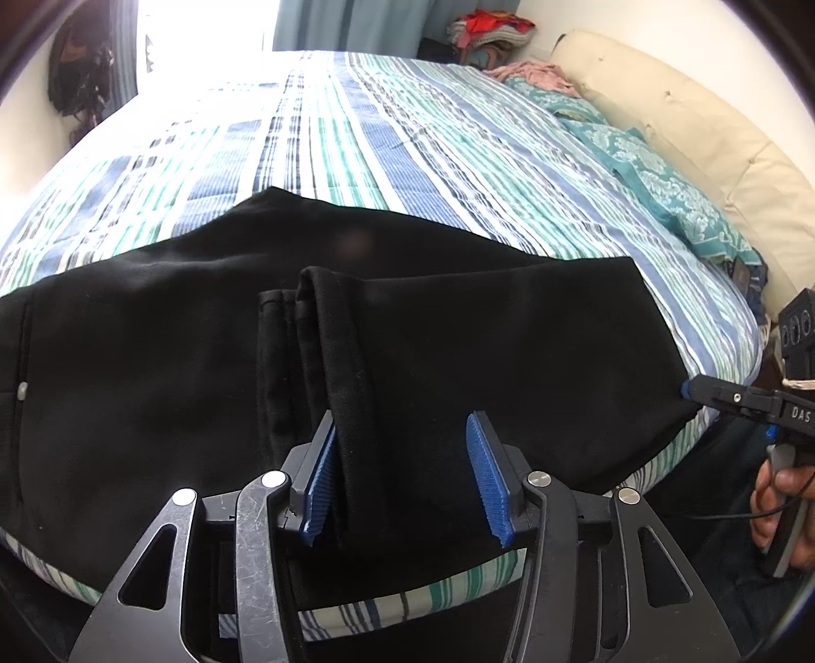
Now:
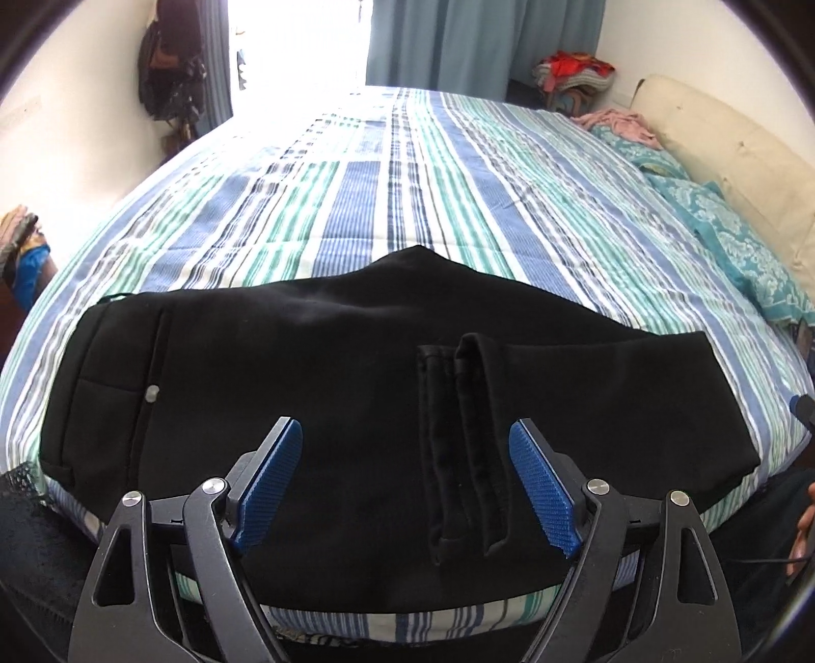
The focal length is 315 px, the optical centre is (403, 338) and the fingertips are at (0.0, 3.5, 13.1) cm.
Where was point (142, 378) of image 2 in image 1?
[15, 377]
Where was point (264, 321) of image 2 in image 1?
[104, 292]
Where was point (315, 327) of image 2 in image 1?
[151, 290]
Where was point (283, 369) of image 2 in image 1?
[122, 339]
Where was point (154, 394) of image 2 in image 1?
[24, 391]
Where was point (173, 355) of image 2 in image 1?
[34, 346]
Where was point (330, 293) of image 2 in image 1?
[178, 252]
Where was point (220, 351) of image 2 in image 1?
[70, 331]
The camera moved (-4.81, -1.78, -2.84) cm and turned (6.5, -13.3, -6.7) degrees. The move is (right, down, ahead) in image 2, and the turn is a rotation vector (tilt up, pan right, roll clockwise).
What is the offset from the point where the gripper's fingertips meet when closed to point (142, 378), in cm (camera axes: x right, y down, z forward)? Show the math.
Match in image 1: (15, 377)
Lens distortion: too large to triangulate
Estimated depth ≈ 14.8 cm
Right of the camera ≈ -16.5 cm
Down from the camera ≈ 2.6 cm
Offset = (right, down, depth) − fingertips = (-16.5, 2.6, 14.8) − (0.0, 3.5, 13.1) = (-16.5, -0.9, 1.7) cm
Between the fingers? no
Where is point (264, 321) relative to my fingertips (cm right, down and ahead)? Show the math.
Match in image 1: (104, 292)
Lens distortion: too large to triangulate
Estimated depth ≈ 19.3 cm
Right of the camera ≈ -9.1 cm
Down from the camera ≈ -1.1 cm
Offset = (right, down, depth) − fingertips = (-9.1, -1.1, 19.3) − (0.0, 3.5, 13.1) = (-9.1, -4.6, 6.2) cm
Between the fingers? no
